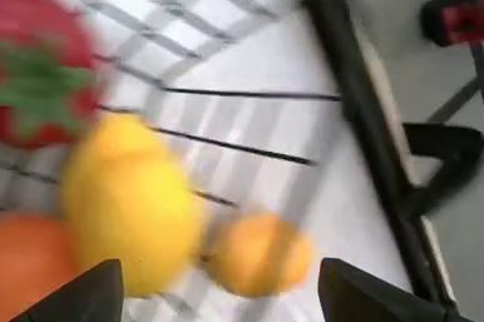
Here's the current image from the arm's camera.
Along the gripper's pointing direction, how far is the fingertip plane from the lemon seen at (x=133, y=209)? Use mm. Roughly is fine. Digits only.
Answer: 65
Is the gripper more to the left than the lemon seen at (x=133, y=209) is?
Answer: nope
